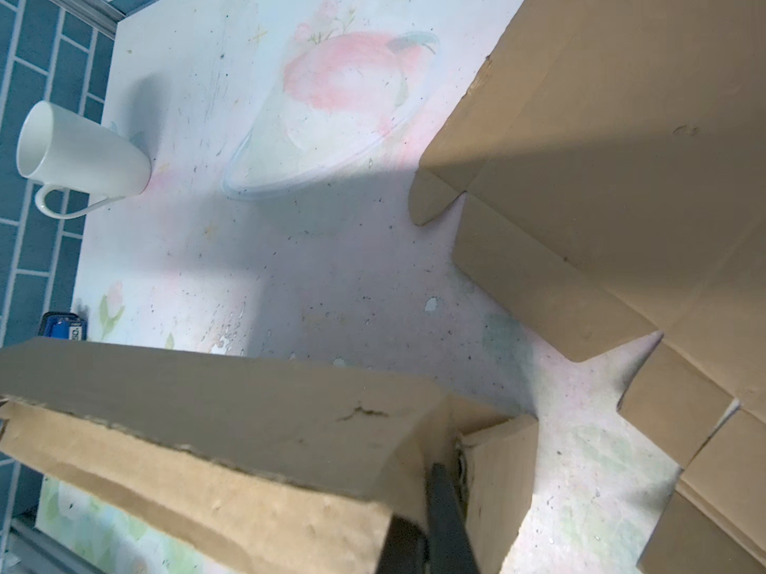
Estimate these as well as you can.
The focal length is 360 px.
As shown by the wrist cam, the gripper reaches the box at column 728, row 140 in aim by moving up.
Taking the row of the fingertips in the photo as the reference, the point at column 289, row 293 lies above it.
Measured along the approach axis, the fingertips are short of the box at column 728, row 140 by 16 centimetres.
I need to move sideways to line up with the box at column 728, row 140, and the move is 19 centimetres right.
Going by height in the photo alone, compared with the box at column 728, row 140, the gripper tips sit lower.
